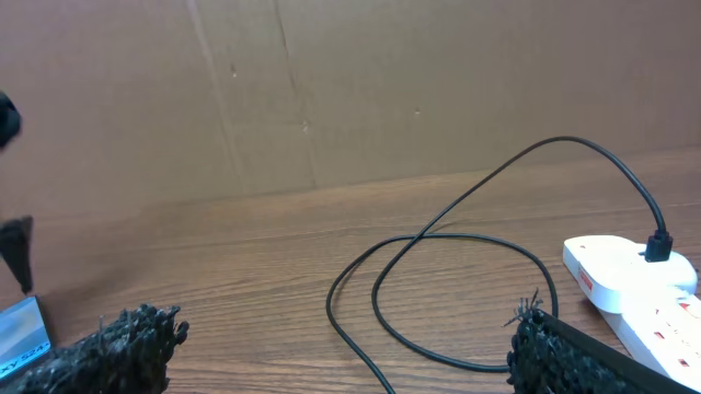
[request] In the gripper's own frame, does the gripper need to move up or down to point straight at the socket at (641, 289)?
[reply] down
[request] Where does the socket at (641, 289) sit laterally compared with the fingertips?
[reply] 21.5cm to the right
